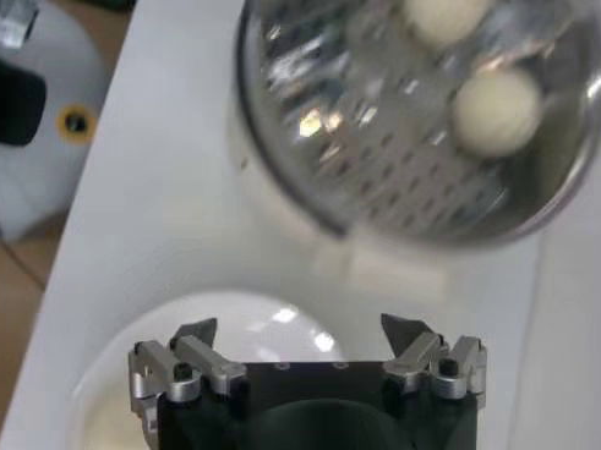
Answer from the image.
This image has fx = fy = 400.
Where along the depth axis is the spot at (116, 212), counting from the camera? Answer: I'd estimate 42.1 cm.
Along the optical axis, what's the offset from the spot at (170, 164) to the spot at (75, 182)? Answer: The gap is 44.2 cm.
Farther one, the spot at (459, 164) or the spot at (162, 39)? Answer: The spot at (162, 39) is further away.
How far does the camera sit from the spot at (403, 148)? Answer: Somewhere near 35.7 cm.
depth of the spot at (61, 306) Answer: The depth is 39.8 cm.
